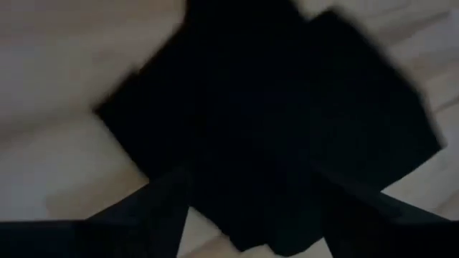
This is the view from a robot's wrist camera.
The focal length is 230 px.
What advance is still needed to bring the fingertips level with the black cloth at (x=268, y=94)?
About 14.6 centimeters
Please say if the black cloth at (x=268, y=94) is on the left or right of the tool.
Right
